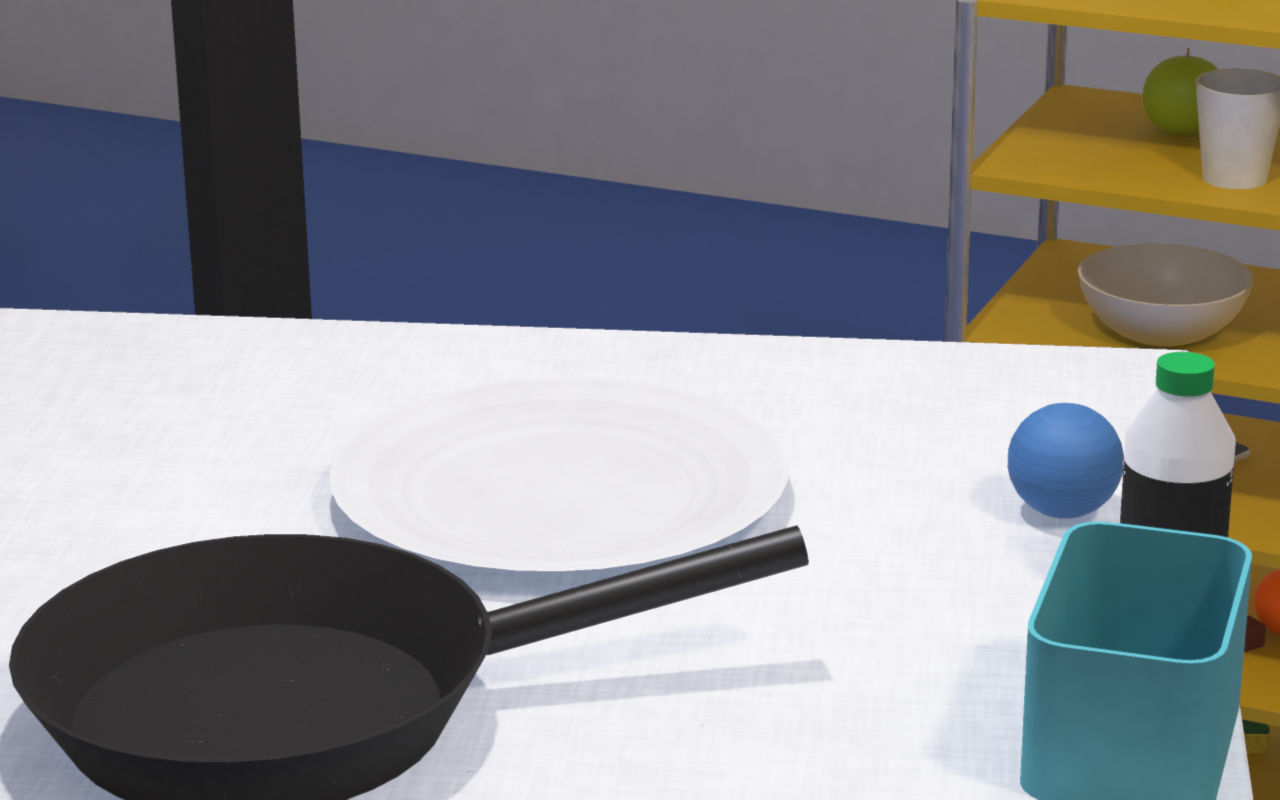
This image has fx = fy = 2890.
What distance separates the bin at column 1132, row 699 from the pan at column 299, row 658? Around 0.44 meters.
What distance separates the ball at column 1065, row 460 from the surface at column 425, row 690? Around 0.40 meters.
What distance separates the surface at column 154, row 5 from the surface at column 1029, row 600? Around 3.86 meters.
What distance separates the surface at column 1279, row 591 from the surface at column 377, row 553? Around 1.66 meters.
What distance separates the surface at column 29, row 602 from the surface at column 0, row 10? Around 3.94 meters.
Who's closer to the camera, the ball at column 1065, row 460 or the bin at column 1132, row 699? The bin.
Compared with the surface at column 377, row 553, is the surface at column 1279, row 591 closer to the camera? Write 1 for yes and 0 for no. 0
The pan at column 299, row 658 vs the surface at column 0, row 10: is the first one farther from the camera? Write 1 for yes and 0 for no. 0
